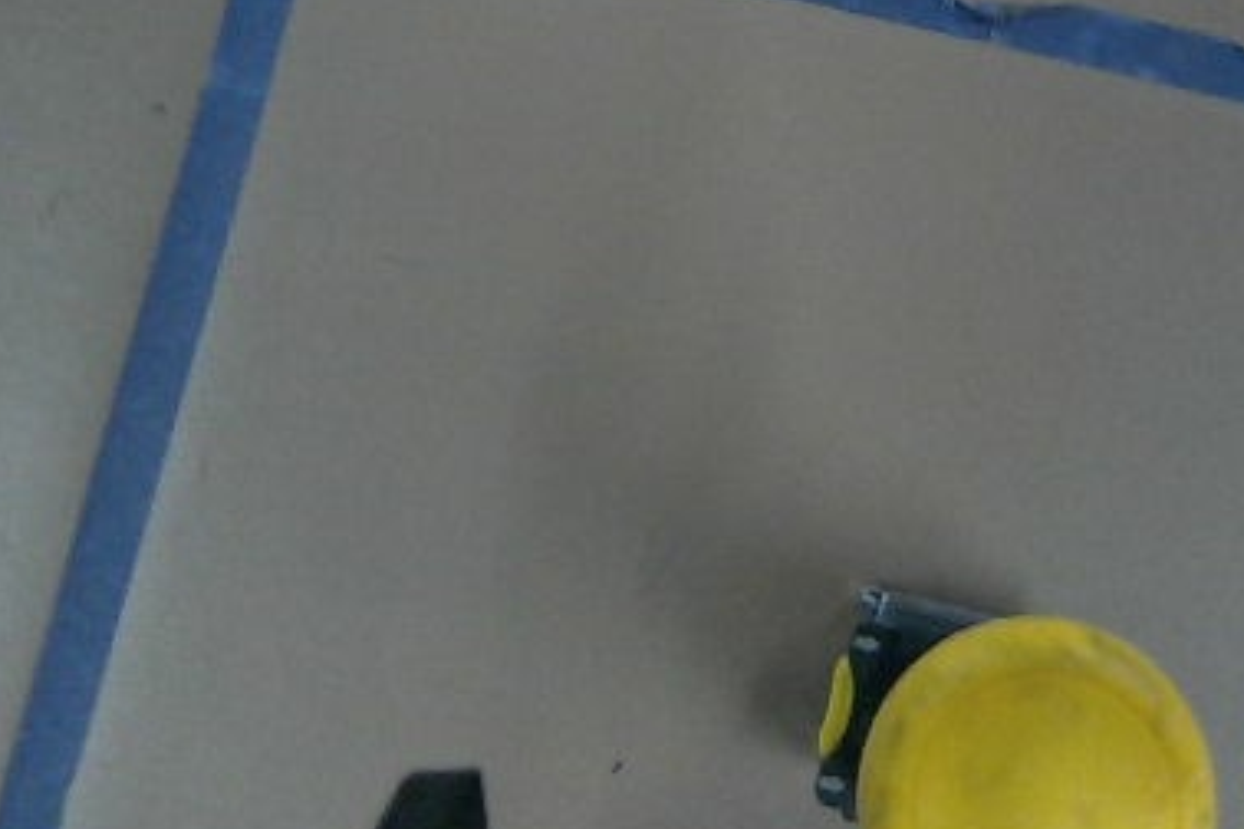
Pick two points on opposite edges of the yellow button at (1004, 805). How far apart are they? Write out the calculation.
True size: about 3.9 cm
Endpoints: (860, 805), (1212, 805)
Size in pixels = 1212 - 860 = 352 px
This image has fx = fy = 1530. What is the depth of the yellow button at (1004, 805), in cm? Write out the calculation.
Depth = focal length * true size / size in pixels = 1530 * 3.9 / 352 = 17.0 cm
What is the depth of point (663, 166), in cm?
24.4
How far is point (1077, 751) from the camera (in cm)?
16.5
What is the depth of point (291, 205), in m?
0.240
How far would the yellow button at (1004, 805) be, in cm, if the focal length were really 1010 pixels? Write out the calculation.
Depth = focal length * true size / size in pixels = 1010 * 3.9 / 352 = 11.2 cm
